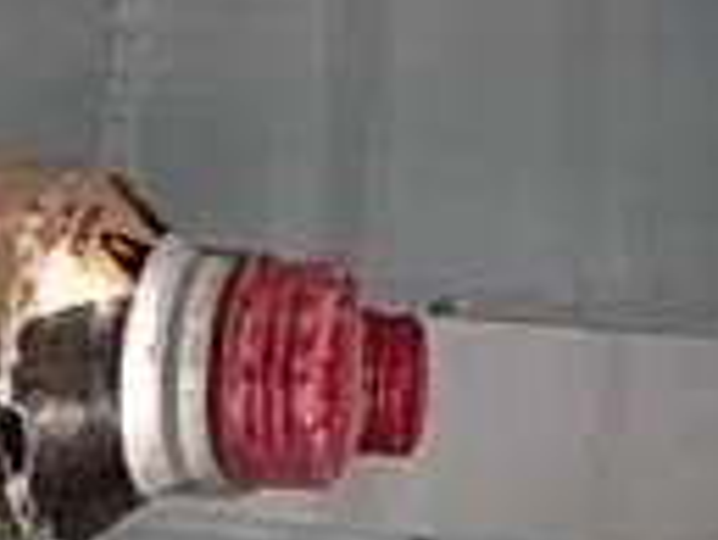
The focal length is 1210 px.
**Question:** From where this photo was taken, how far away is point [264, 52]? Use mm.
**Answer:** 489 mm or so.

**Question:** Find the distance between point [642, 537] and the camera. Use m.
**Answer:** Roughly 0.445 m.

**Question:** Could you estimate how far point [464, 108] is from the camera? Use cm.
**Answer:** Roughly 47.6 cm.

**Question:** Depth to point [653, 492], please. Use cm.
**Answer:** Roughly 44.5 cm.

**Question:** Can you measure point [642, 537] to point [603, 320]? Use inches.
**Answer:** Around 3.2 in.

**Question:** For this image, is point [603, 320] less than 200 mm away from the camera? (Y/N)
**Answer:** N

